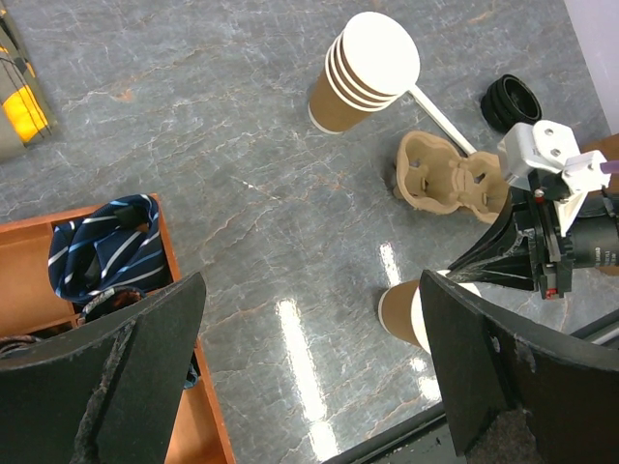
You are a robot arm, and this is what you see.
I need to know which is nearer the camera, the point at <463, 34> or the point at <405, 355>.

point at <405, 355>

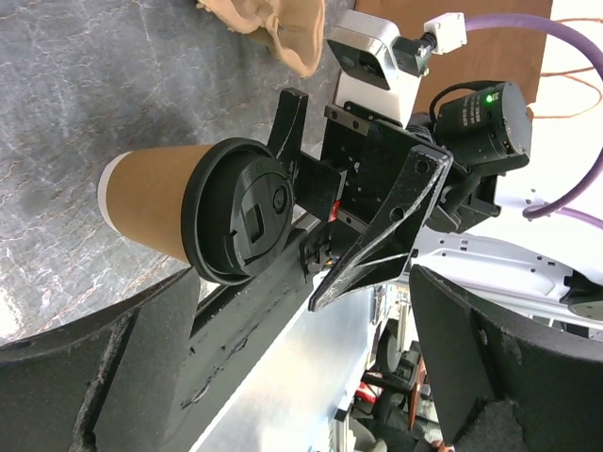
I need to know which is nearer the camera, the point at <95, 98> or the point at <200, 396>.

point at <95, 98>

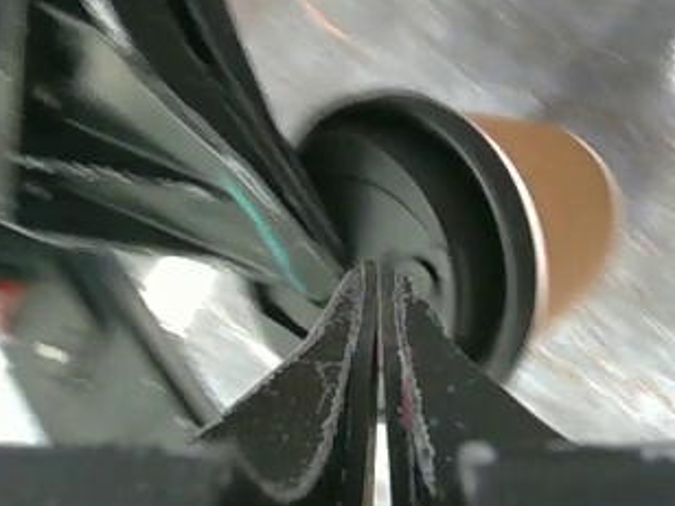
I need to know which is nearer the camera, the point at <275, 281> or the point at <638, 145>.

point at <275, 281>

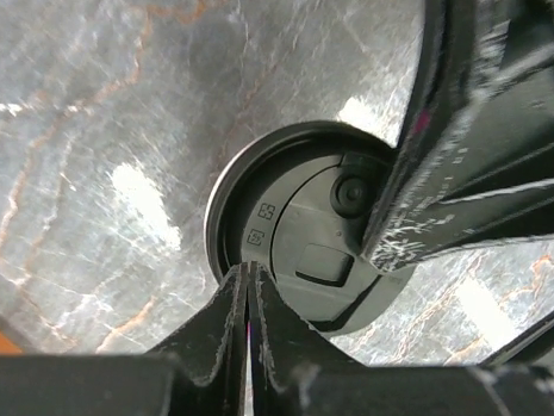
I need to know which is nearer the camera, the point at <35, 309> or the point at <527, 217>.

point at <527, 217>

